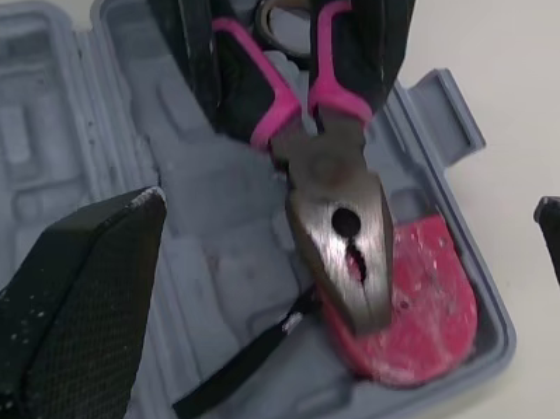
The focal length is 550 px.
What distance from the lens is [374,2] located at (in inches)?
5.68

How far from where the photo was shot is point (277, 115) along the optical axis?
147 mm

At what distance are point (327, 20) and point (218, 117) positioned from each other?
4.3 cm

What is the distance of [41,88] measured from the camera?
0.737 ft

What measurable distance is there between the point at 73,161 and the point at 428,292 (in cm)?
14.3

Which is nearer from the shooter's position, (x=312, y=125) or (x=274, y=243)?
(x=312, y=125)

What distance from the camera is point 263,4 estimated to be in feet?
0.812

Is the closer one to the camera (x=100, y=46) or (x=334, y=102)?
(x=334, y=102)

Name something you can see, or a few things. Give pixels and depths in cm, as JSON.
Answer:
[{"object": "dark tape roll", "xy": [284, 11], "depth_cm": 25.3}]

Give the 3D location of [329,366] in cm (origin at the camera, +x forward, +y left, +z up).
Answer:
(20.4, -1.8, -5.7)

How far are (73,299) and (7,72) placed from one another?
194 millimetres

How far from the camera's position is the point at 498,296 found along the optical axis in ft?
0.687

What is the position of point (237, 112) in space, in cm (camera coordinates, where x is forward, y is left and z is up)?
(14.9, 1.1, 2.6)

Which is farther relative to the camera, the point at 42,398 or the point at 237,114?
the point at 237,114

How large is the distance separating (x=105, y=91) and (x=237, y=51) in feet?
0.296

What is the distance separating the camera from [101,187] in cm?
20.4

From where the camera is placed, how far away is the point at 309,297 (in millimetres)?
209

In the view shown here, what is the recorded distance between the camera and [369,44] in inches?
5.98
